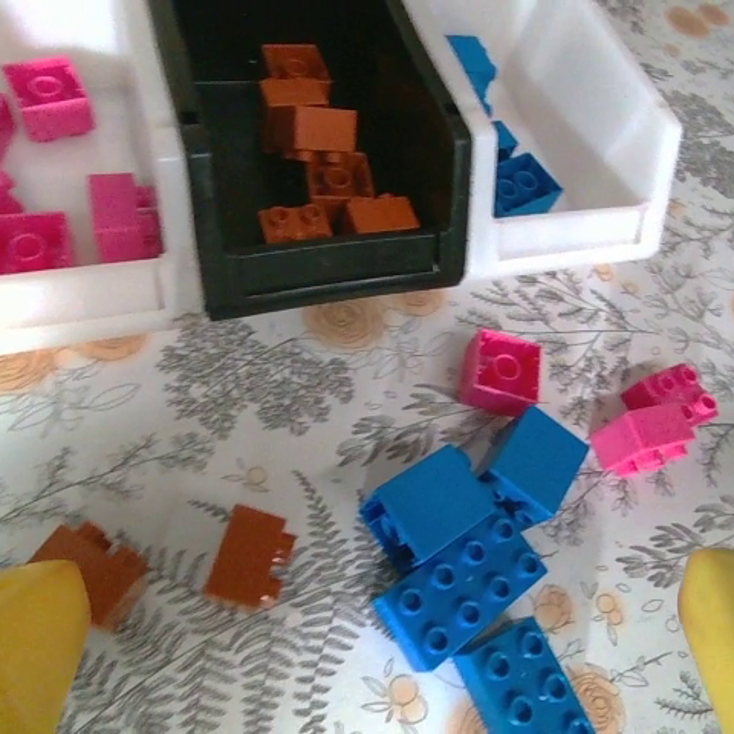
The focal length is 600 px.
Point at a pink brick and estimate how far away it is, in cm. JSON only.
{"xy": [48, 87], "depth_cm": 28.8}
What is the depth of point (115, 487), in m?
0.232
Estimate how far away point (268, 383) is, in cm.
26.7
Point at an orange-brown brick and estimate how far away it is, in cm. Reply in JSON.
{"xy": [112, 574], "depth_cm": 19.1}
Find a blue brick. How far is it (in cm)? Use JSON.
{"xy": [462, 589], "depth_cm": 22.5}
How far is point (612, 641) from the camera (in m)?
0.250
